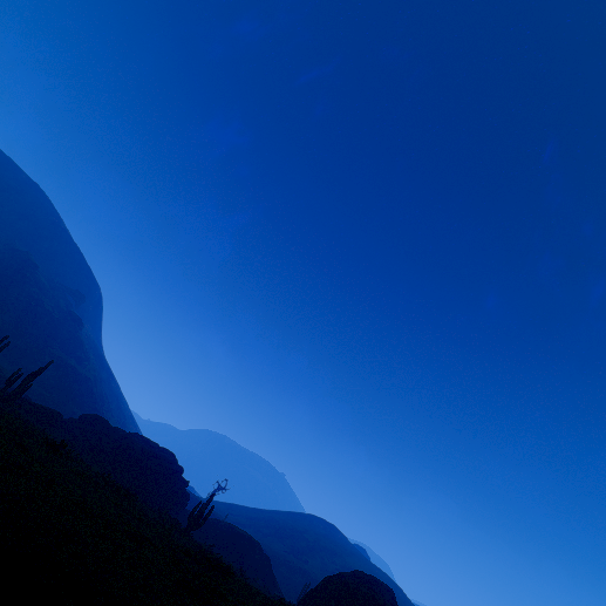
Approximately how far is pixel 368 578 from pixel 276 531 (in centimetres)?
6058

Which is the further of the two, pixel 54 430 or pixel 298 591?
pixel 298 591

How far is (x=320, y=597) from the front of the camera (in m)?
21.8

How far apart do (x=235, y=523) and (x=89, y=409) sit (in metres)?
37.0

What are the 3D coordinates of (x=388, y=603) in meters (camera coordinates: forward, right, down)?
(20.06, 4.80, 16.87)

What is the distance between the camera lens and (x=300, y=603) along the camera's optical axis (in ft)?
80.6

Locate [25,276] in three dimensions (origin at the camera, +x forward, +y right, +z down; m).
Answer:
(73.17, -54.26, -4.89)

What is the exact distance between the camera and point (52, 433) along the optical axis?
30203 mm

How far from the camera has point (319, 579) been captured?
6286 centimetres

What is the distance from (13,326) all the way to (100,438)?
4124cm

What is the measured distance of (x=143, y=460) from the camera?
34234 mm

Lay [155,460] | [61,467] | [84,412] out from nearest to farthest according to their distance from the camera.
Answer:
[61,467] < [155,460] < [84,412]

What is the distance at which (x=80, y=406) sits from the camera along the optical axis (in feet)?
211

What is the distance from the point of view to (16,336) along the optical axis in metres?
61.7

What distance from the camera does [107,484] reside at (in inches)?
663

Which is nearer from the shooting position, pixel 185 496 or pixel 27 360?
pixel 185 496

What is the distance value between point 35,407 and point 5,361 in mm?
33511

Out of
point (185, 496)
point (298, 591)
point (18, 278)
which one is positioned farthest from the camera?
point (18, 278)

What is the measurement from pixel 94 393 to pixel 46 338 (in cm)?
1320

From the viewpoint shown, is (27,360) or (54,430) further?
(27,360)

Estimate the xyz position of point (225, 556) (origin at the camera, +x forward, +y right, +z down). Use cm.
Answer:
(3818, -818, 2703)

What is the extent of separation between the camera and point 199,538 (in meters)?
38.7

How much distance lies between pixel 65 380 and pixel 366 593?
6196cm
